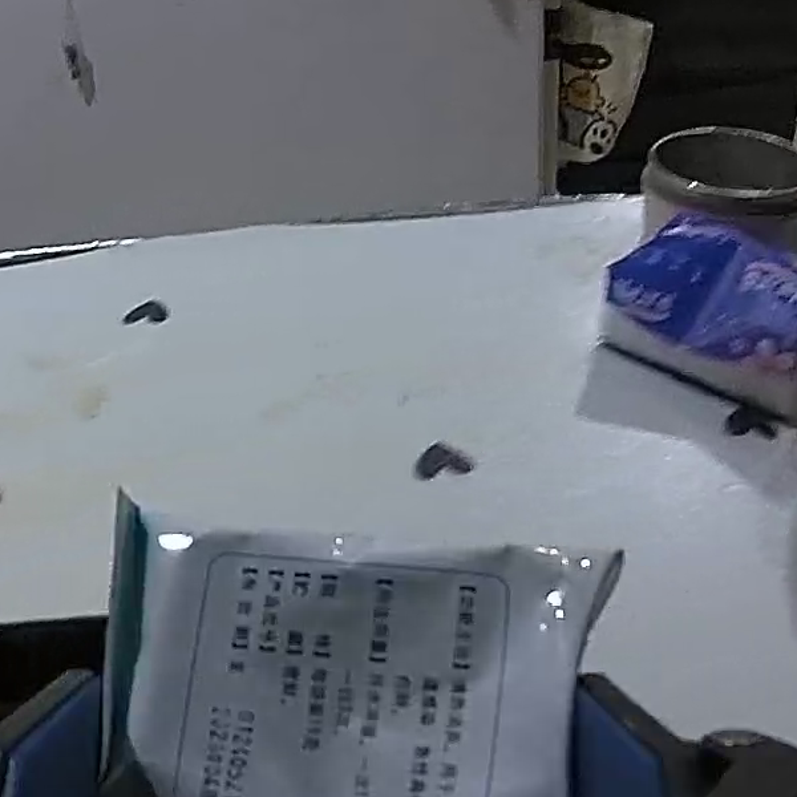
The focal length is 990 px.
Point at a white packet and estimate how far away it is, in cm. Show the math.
Pixel: (347, 720)
Edges: (109, 695), (569, 743)
Span in the image = √((569 − 109)² + (743 − 695)²) = 462 px
Actual span ≈ 6.0 cm
Depth = focal length × actual span ÷ span in the image = 990 × 6.0 ÷ 462 = 12.9 cm
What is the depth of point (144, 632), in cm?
12.9
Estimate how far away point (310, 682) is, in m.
0.124
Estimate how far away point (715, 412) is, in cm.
47.7
